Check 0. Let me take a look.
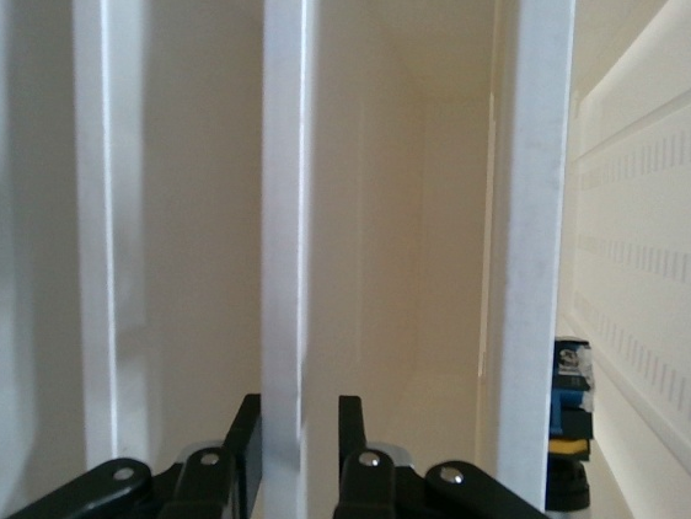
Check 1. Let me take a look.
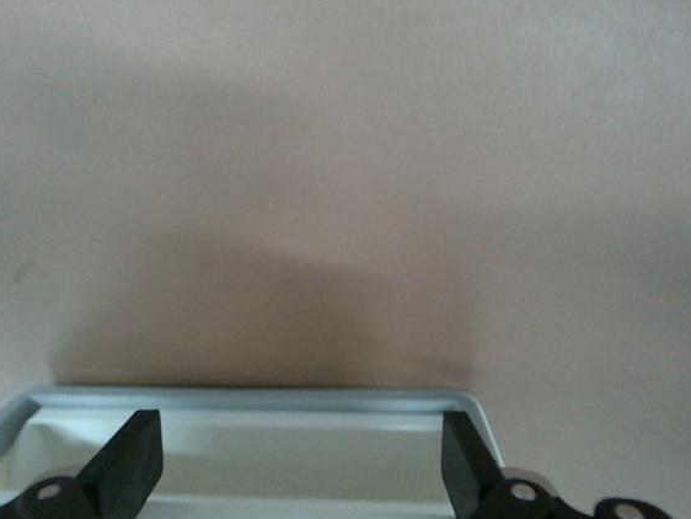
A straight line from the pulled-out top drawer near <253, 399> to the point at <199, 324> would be 0.05 m long.
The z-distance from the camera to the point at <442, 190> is 0.24 m.
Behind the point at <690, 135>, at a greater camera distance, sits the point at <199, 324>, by 0.05 m.
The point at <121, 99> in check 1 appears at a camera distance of 0.23 m.
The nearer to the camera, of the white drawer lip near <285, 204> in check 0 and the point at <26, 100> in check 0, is the white drawer lip near <285, 204> in check 0.
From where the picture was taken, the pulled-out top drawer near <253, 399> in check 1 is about 0.28 m away.
